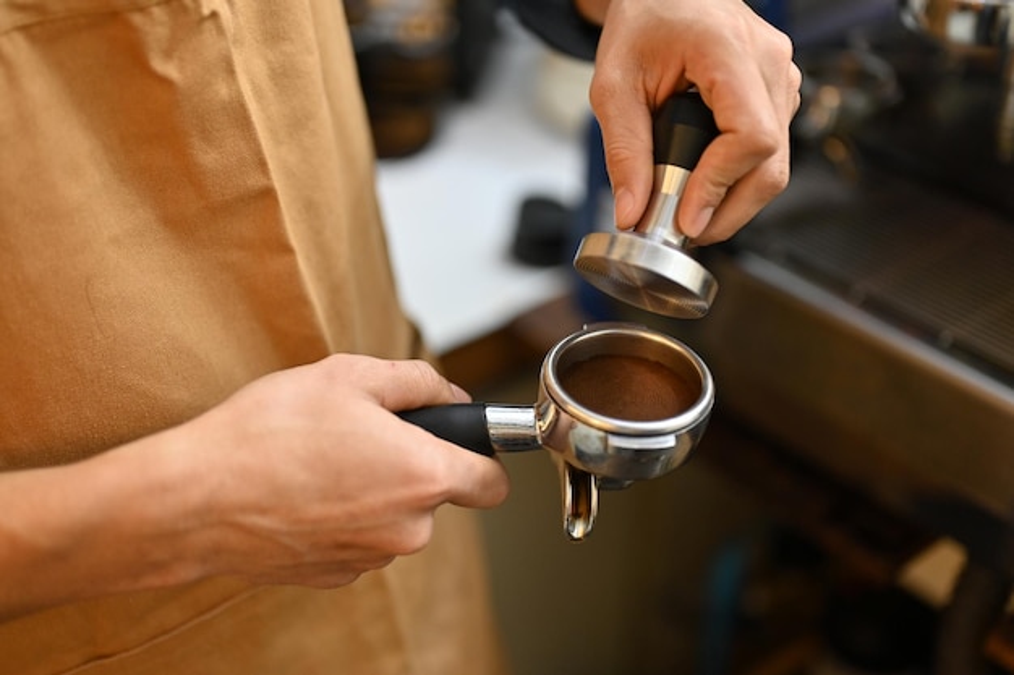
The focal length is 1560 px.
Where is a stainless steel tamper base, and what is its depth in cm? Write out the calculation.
Position in the image: (647, 274)
Edges: (579, 248), (713, 298)
Span in the image = sqrt((713 - 579)^2 + (298 - 248)^2) = 143 px
Physical span ≈ 5.7 cm
Distance from the camera = focal length * physical span / span in the image = 1560 * 5.7 / 143 = 62.2 cm
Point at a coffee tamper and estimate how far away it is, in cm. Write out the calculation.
Position in the image: (656, 233)
Edges: (639, 306), (690, 91)
Span in the image = sqrt((690 - 639)^2 + (306 - 91)^2) = 221 px
Physical span ≈ 9.0 cm
Distance from the camera = focal length * physical span / span in the image = 1560 * 9.0 / 221 = 63.5 cm
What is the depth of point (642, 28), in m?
0.658
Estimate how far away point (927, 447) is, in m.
0.811
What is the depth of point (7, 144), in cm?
58.5
